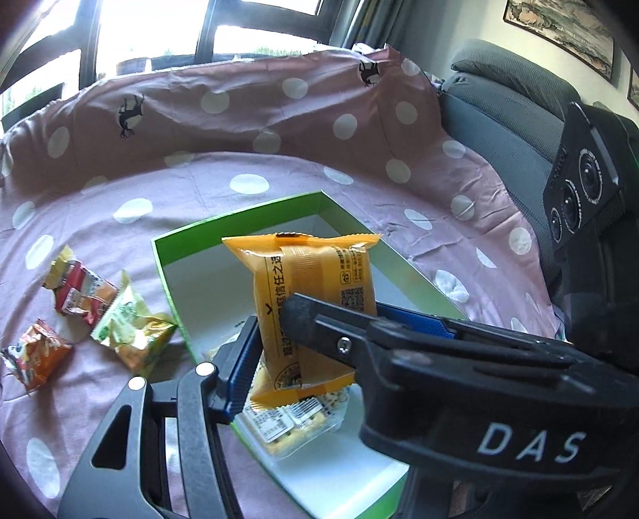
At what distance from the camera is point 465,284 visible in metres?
0.35

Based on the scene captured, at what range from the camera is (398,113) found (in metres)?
0.55

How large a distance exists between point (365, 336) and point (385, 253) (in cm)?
18.6

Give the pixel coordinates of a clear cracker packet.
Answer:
[296,423]

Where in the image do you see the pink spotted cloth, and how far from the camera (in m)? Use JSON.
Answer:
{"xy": [280, 176], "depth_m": 0.428}

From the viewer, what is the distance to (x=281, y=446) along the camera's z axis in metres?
0.14

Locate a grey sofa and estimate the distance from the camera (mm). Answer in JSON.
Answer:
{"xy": [499, 120], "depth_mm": 530}

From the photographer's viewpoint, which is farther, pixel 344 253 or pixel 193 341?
pixel 193 341

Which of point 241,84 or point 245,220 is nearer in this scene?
point 245,220

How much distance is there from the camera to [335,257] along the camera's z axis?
0.11 m

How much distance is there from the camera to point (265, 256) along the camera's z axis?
0.312 ft

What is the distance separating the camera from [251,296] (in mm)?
239

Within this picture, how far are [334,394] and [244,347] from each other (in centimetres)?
10.4

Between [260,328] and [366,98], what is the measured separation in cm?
61.2

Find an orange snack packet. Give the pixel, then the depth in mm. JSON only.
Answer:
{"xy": [316, 280], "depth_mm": 102}

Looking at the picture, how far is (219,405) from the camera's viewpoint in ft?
0.20

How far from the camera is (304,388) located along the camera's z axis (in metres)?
0.10

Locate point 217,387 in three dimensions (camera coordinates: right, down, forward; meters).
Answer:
(-0.033, 0.041, 0.067)

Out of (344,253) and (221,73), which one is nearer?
(344,253)

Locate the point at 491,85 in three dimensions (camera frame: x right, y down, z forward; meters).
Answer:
(0.610, -0.626, 0.537)

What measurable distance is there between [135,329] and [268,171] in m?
0.36
